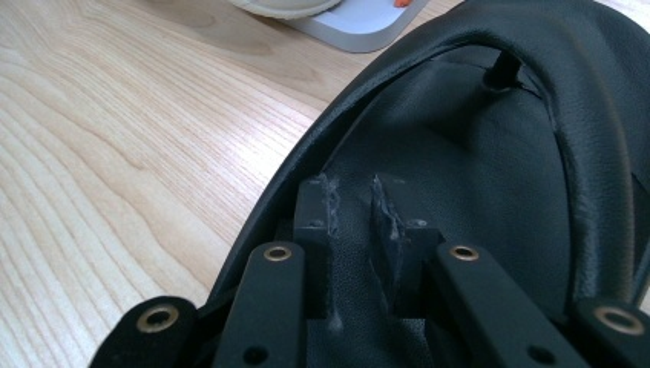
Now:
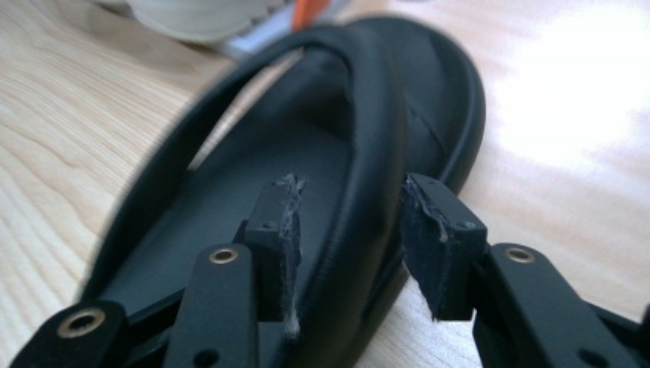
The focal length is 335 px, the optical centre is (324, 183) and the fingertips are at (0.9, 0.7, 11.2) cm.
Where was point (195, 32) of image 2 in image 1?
[278, 6]
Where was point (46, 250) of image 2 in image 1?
[119, 272]
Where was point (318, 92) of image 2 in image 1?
[447, 94]
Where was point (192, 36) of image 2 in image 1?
[274, 10]
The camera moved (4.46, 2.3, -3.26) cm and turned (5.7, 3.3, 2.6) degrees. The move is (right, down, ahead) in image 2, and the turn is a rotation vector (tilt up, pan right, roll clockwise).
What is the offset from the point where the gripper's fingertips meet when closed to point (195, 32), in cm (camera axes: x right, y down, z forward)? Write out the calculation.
Same point in image 1: (278, 6)
Lens distortion: small
Without the rotation = (278, 6) rotated by (-5.7, -3.3, -2.6) degrees = (254, 48)
Parallax in x = 254 - 195 = 59 px
Pixels from centre = 254 - 324 = -70 px
Depth = (focal length * move right - pixels from centre * move ahead) / parallax = (335 * 4.46 - (-70) * (-3.26)) / 59 = (1494.1 - 228.2) / 59 = 1265.9 / 59 = 21.5 cm
Right of the camera = (x - centre x) * depth / focal length = (195 - 324) * 21.5 / 335 = -8.3 cm
Down from the camera = (y - centre y) * depth / focal length = (32 - 183) * 21.5 / 335 = -9.7 cm
Offset = (right, down, depth) - fingertips = (-8.3, -9.7, 21.5) - (0.9, 0.7, 11.2) = (-9.2, -10.4, 10.3) cm
Would the fingertips close on that exact spot? no
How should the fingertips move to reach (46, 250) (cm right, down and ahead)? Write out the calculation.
Same point in image 1: (119, 272)
Lens distortion: small
Without the rotation = (119, 272) rotated by (-5.7, -3.3, -2.6) degrees = (89, 324)
Parallax in y = 324 - 250 = 74 px
Pixels from centre = 324 - 183 = 141 px
Depth = (focal length * move down - pixels from centre * move ahead) / parallax = (335 * 2.3 - 141 * (-3.26)) / 74 = (770.5 - (-459.66)) / 74 = 1230.16 / 74 = 16.6 cm
Right of the camera = (x - centre x) * depth / focal length = (46 - 324) * 16.6 / 335 = -13.8 cm
Down from the camera = (y - centre y) * depth / focal length = (250 - 183) * 16.6 / 335 = 3.3 cm
Offset = (right, down, depth) - fingertips = (-13.8, 3.3, 16.6) - (0.9, 0.7, 11.2) = (-14.7, 2.6, 5.4) cm
Would the fingertips close on that exact spot? no
